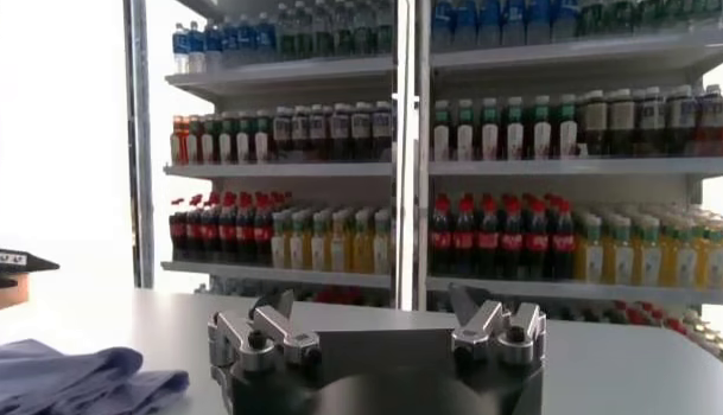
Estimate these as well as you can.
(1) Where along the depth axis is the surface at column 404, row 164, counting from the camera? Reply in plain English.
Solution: Looks like 111.5 cm.
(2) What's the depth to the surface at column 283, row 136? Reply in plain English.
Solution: 136.6 cm.
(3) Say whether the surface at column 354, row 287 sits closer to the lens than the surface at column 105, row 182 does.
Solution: Yes
